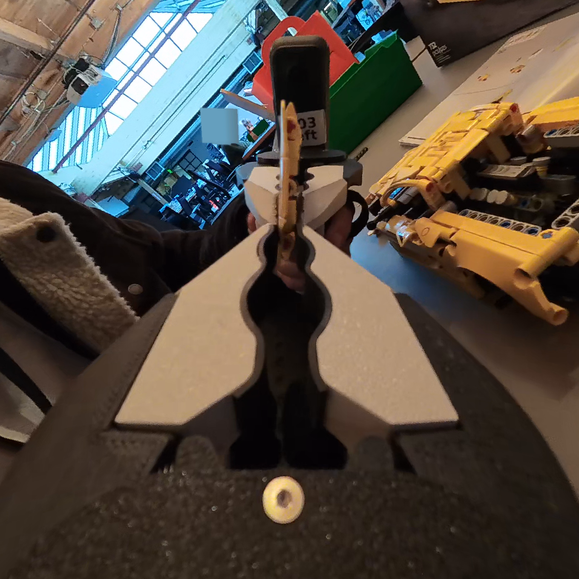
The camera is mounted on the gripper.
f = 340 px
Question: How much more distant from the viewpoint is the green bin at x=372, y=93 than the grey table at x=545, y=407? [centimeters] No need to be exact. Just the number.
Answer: 45

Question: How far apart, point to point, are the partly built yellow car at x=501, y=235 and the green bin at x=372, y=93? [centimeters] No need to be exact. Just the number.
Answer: 56

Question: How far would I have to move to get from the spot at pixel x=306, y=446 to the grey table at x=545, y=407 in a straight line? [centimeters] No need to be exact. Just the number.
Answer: 12

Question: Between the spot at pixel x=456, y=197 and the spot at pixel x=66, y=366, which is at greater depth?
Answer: spot at pixel x=66, y=366

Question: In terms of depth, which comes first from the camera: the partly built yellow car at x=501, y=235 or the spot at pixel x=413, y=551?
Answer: spot at pixel x=413, y=551

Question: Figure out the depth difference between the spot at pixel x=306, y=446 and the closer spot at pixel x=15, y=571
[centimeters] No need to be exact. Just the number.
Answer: 17

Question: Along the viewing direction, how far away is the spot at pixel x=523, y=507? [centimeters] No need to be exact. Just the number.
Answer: 5

